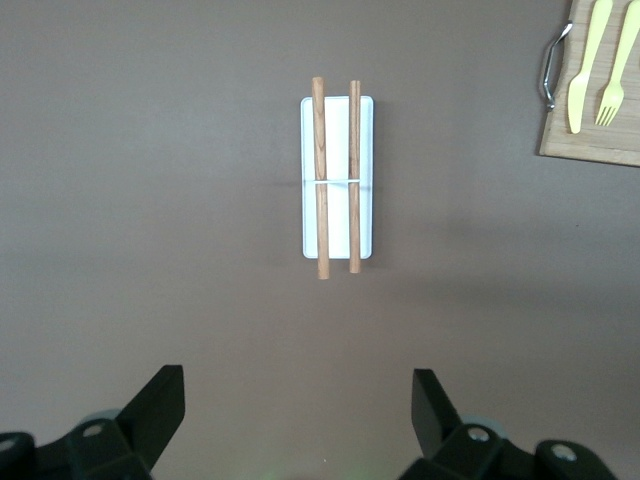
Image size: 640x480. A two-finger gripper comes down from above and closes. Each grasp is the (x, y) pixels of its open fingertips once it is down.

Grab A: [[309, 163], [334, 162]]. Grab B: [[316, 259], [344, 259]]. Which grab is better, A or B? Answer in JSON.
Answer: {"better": "A", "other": "off_balance"}

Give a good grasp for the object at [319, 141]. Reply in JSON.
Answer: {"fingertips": [[307, 183], [343, 181]]}

